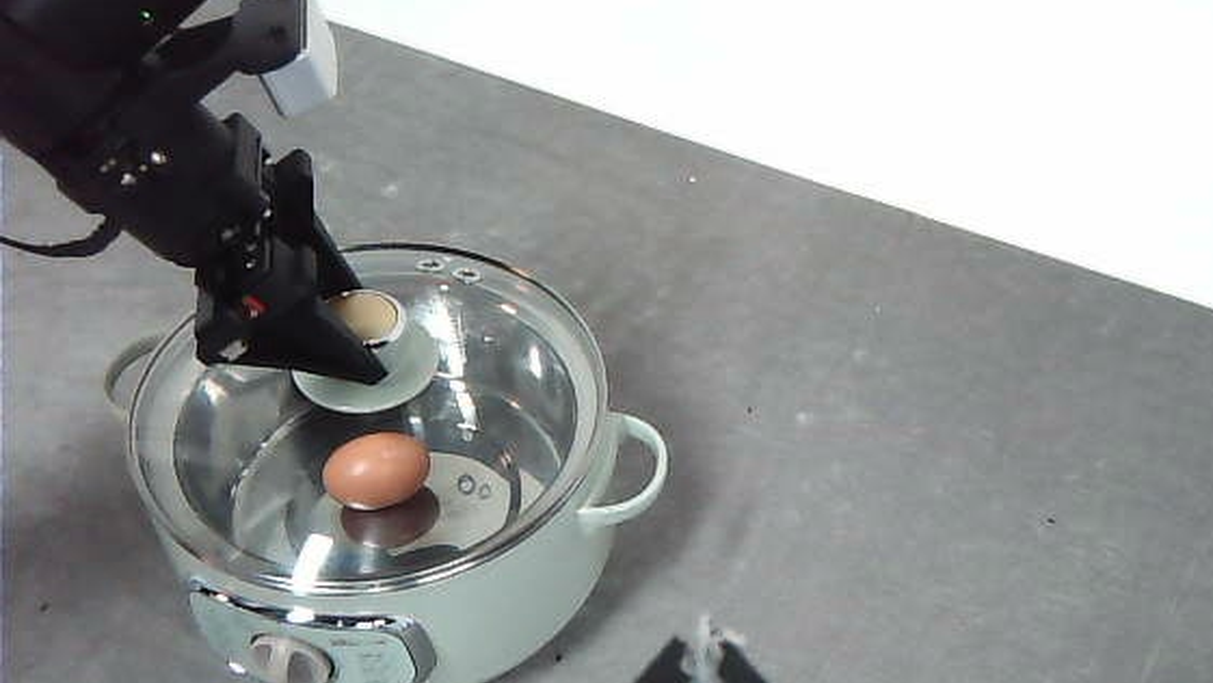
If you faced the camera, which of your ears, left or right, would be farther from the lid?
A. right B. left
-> B
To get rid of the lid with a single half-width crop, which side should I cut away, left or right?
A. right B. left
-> B
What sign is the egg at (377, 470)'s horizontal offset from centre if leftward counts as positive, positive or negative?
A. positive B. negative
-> A
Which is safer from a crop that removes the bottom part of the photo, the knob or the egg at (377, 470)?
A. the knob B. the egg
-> B
